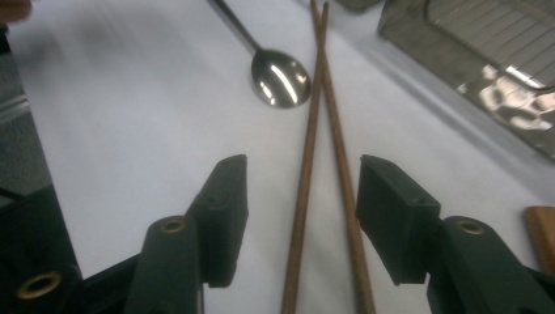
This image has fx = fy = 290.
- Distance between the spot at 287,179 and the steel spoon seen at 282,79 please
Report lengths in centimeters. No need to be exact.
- 8 centimeters
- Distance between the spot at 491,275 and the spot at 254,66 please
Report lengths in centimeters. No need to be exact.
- 18 centimeters
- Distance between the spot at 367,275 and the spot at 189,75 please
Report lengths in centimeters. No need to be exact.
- 17 centimeters
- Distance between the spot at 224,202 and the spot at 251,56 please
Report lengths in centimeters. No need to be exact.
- 17 centimeters
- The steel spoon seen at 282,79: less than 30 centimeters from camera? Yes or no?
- Yes
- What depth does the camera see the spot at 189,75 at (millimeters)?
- 205 millimeters
